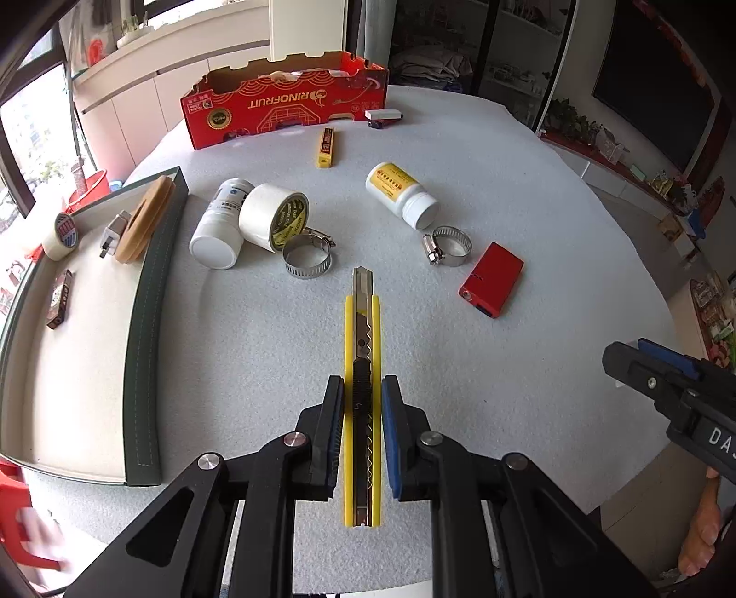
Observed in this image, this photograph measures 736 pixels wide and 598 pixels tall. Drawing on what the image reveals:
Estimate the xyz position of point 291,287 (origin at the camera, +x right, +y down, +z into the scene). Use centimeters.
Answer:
(-4.9, -1.9, 19.3)

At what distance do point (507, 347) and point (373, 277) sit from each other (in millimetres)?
108

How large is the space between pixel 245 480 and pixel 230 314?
0.443ft

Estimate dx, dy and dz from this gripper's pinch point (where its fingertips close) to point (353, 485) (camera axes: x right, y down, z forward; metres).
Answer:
(-0.003, 0.038, -0.026)

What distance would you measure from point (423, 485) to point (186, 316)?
18.4cm

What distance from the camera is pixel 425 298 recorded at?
0.195m

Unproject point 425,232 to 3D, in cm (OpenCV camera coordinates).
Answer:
(5.5, -7.0, 23.0)

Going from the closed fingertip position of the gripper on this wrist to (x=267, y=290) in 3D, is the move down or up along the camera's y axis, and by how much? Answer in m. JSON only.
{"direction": "up", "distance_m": 0.051}

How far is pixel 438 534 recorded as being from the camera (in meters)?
0.047

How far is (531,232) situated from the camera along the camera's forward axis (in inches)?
9.76

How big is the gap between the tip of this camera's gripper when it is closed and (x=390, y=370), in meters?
0.040

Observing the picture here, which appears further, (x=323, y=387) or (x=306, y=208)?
(x=306, y=208)

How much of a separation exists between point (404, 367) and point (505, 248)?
6.02 inches

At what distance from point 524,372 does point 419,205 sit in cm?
14.6

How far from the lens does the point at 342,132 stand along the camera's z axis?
32.8 centimetres

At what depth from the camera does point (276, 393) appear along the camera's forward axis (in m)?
0.155

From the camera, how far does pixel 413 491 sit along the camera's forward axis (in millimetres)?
66

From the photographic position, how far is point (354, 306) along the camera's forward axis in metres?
0.133

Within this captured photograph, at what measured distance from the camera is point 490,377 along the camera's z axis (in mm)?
167

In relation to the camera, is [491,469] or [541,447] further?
[541,447]

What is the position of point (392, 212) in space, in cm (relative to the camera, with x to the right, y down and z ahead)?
(2.7, -9.1, 24.0)

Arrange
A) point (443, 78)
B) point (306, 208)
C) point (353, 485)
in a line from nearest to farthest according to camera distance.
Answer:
1. point (353, 485)
2. point (306, 208)
3. point (443, 78)

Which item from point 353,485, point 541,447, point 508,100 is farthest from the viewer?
point 508,100

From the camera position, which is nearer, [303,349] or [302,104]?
[303,349]

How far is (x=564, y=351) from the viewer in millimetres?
179

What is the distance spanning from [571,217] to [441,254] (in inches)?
9.32

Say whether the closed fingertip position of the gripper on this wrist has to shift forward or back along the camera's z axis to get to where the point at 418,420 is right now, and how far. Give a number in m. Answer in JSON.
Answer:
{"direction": "back", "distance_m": 0.040}
